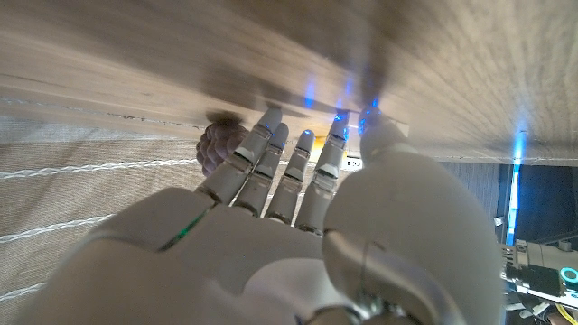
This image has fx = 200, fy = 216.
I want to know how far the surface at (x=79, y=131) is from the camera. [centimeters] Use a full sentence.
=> The distance from the camera to the surface at (x=79, y=131) is 42.2 cm.
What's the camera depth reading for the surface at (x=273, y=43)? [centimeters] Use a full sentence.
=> In camera coordinates, the surface at (x=273, y=43) has a depth of 7.2 cm.
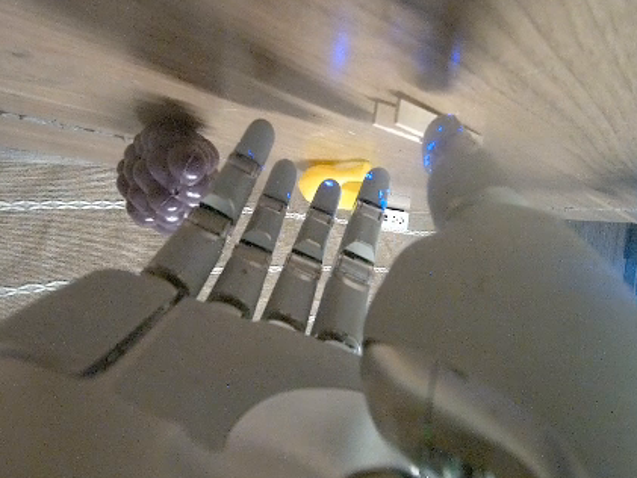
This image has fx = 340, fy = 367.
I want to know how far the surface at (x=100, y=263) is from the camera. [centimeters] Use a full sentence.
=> The distance from the camera to the surface at (x=100, y=263) is 51.2 cm.
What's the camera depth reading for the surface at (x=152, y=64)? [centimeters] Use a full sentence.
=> In camera coordinates, the surface at (x=152, y=64) has a depth of 13.4 cm.
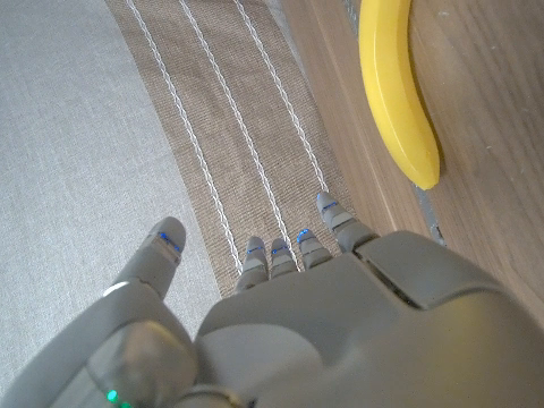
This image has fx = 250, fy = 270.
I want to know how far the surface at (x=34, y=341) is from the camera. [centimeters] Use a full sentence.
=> The distance from the camera to the surface at (x=34, y=341) is 51.8 cm.
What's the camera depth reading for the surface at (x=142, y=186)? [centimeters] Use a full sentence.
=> In camera coordinates, the surface at (x=142, y=186) has a depth of 54.8 cm.
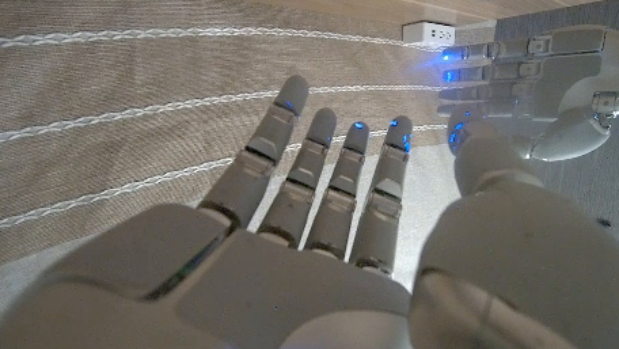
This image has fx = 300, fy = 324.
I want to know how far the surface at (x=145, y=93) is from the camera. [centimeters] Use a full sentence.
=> The distance from the camera to the surface at (x=145, y=93) is 53.7 cm.
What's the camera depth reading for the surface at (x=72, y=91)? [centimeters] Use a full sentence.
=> In camera coordinates, the surface at (x=72, y=91) has a depth of 49.8 cm.
